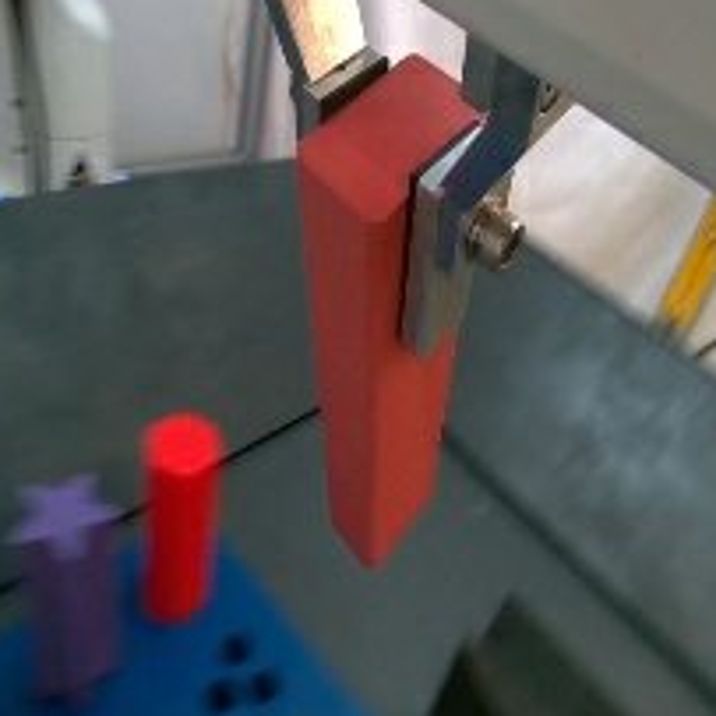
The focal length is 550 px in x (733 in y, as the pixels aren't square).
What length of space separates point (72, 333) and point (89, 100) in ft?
0.700

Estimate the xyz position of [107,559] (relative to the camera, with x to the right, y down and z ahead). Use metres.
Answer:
(-0.130, 0.079, 0.281)

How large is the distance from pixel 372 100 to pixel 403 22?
75.3 centimetres

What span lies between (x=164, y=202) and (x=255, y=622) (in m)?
0.296

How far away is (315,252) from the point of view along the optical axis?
139mm

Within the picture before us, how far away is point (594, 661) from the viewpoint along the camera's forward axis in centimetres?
48.6

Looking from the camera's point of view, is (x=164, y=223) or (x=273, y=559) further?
(x=164, y=223)

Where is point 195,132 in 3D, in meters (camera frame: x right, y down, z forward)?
(-0.315, -0.328, 1.078)

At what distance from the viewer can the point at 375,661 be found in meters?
0.432

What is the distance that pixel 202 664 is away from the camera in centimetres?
34.1

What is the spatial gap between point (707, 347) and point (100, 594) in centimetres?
67.6

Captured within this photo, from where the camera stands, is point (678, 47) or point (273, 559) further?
point (273, 559)

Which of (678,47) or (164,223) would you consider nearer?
(678,47)

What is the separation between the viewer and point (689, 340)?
671mm

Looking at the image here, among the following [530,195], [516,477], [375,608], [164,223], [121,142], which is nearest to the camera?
[375,608]

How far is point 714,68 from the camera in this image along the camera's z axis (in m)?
0.059

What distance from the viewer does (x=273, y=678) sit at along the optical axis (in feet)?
1.144

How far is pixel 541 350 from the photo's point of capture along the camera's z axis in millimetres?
628

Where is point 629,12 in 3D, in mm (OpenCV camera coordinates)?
(30, -29, 63)

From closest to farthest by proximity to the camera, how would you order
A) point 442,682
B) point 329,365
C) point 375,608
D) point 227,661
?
point 329,365, point 227,661, point 442,682, point 375,608

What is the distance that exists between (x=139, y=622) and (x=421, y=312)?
301mm

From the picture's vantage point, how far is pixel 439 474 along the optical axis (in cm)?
60.0

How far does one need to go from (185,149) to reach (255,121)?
144 millimetres
